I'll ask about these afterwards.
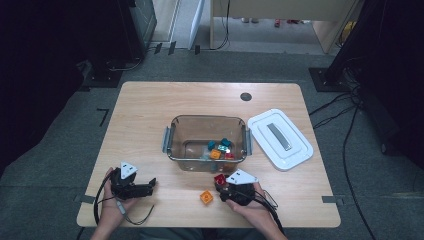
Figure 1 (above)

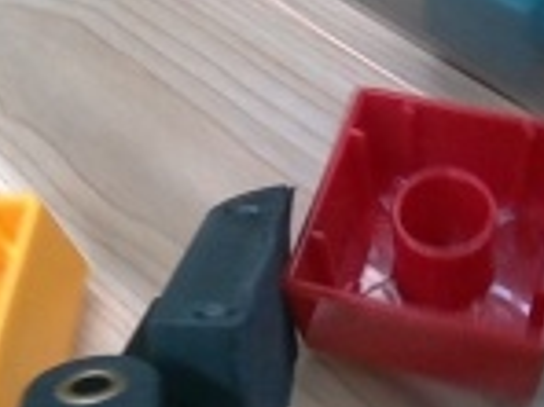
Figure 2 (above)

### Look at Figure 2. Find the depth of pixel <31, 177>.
0.139 meters

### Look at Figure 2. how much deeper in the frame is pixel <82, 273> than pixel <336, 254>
0.031 meters

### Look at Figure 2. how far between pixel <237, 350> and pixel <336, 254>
0.025 meters

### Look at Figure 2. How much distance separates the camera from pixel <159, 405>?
0.067 meters

